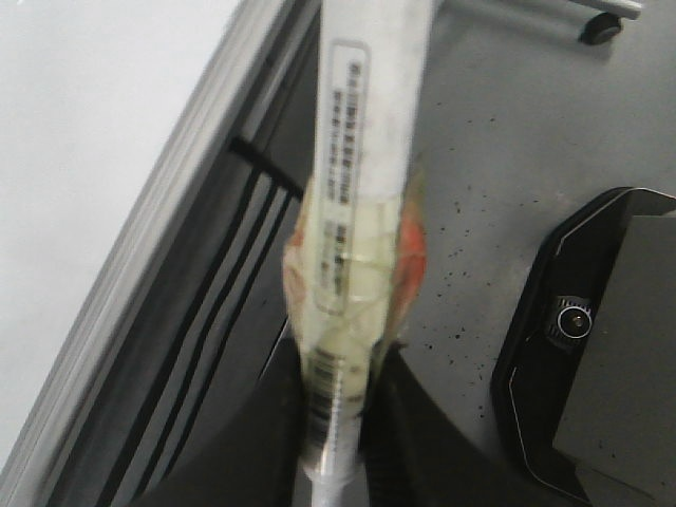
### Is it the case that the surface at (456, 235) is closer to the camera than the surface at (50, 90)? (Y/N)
N.

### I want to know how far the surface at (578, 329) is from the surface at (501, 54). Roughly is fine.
59 centimeters.

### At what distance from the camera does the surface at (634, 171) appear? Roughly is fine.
98 centimeters.

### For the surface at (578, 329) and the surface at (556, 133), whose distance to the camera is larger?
The surface at (556, 133).

